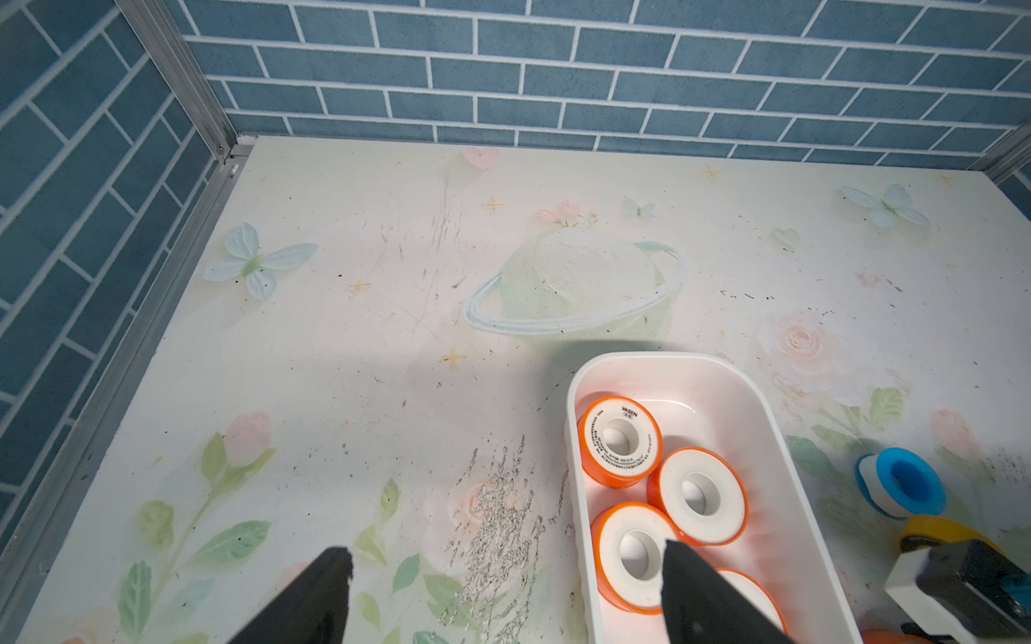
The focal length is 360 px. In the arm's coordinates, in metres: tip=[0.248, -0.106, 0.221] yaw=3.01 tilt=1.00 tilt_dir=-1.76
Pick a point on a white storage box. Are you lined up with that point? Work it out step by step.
White storage box: pixel (573, 446)
Spot straight below the gripper: (479, 560)
Gap right in the picture ≈ 0.066 m
Gap up in the picture ≈ 0.068 m
Picture right, in the arm's axes = (cos(yaw), sin(yaw)) = (cos(3.01), sin(3.01)) = (-0.991, 0.131)
Picture up, in the arm's axes = (-sin(yaw), cos(yaw)) = (-0.131, -0.991)
Move = gap right × picture right + gap up × picture up = 0.066 × (-0.991, 0.131) + 0.068 × (-0.131, -0.991) = (-0.074, -0.059) m
New position = tip + move = (0.248, -0.106) + (-0.074, -0.059) = (0.174, -0.165) m
Distance to move = √((-0.074)² + (-0.059)²) = 0.095 m
Lined up (within 0.02 m)? 0.095 ≥ 0.02, so no
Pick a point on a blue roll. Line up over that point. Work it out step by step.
Blue roll: pixel (906, 482)
Spot straight below the gripper: (479, 560)
Gap right in the picture ≈ 0.378 m
Gap up in the picture ≈ 0.056 m
Picture right, in the arm's axes = (cos(yaw), sin(yaw)) = (cos(3.01), sin(3.01)) = (-0.991, 0.131)
Picture up, in the arm's axes = (-sin(yaw), cos(yaw)) = (-0.131, -0.991)
Move = gap right × picture right + gap up × picture up = 0.378 × (-0.991, 0.131) + 0.056 × (-0.131, -0.991) = (-0.382, -0.006) m
New position = tip + move = (0.248, -0.106) + (-0.382, -0.006) = (-0.134, -0.112) m
Distance to move = √((-0.382)² + (-0.006)²) = 0.382 m
Lined up to begin with (within 0.02 m)? 0.382 ≥ 0.02, so no
